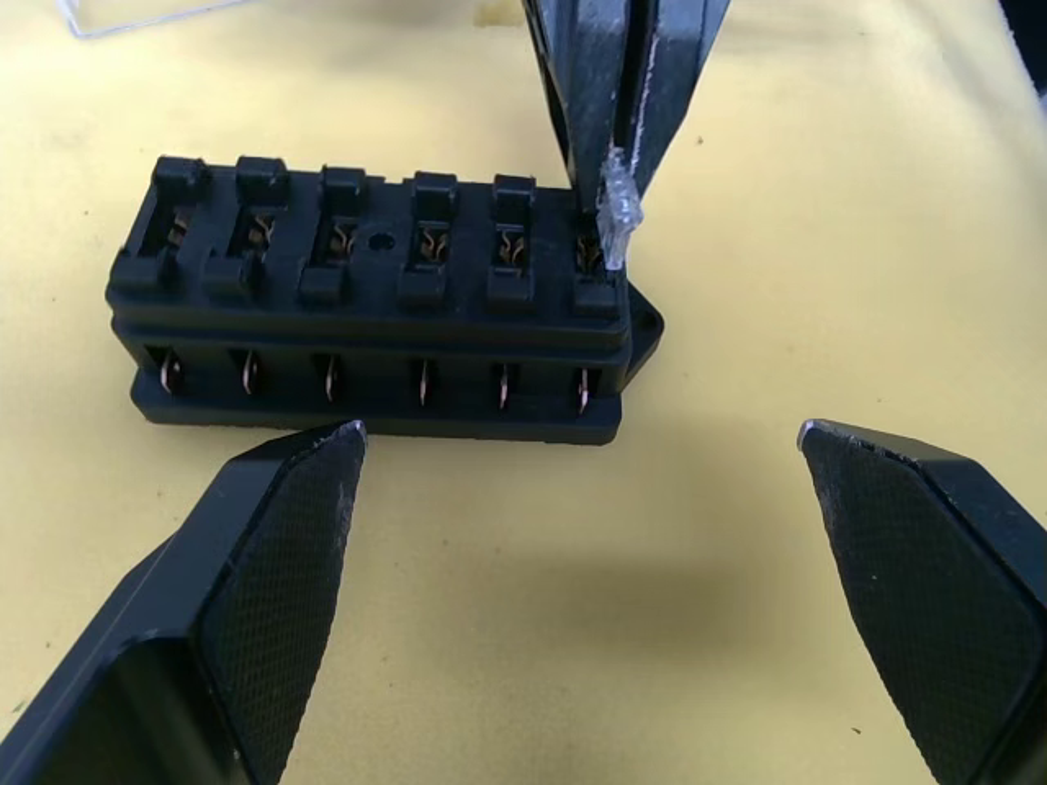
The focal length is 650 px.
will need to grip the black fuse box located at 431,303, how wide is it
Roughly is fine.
0.05 metres

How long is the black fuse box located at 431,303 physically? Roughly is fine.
0.10 metres

